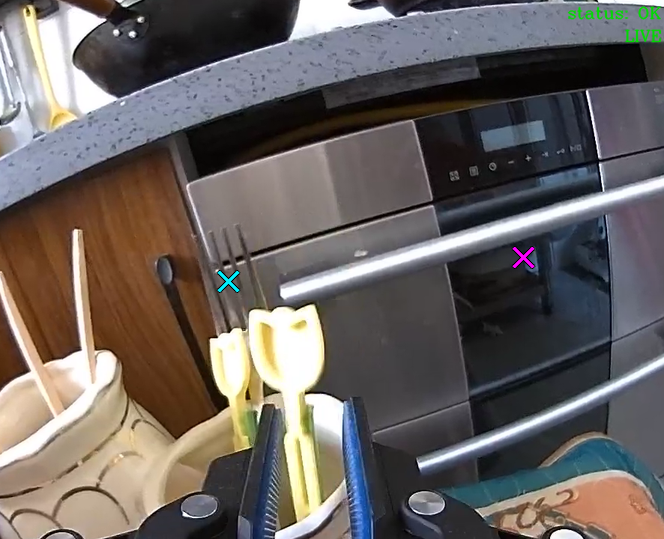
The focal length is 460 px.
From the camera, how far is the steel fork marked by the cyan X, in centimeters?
39.1
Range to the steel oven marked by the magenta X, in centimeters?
42.1
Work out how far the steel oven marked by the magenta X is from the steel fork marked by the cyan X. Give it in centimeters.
27.7
